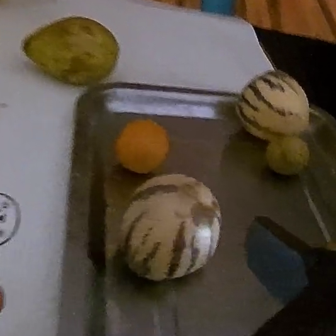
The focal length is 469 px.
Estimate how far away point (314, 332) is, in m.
0.063
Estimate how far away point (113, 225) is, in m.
0.246
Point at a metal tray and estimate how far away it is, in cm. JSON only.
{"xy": [180, 107], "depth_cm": 35.7}
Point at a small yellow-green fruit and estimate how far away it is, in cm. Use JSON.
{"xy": [287, 154], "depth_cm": 29.6}
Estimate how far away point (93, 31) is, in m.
0.351
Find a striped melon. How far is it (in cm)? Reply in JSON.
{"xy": [171, 226], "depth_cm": 20.2}
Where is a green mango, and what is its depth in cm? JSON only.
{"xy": [70, 49], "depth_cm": 34.6}
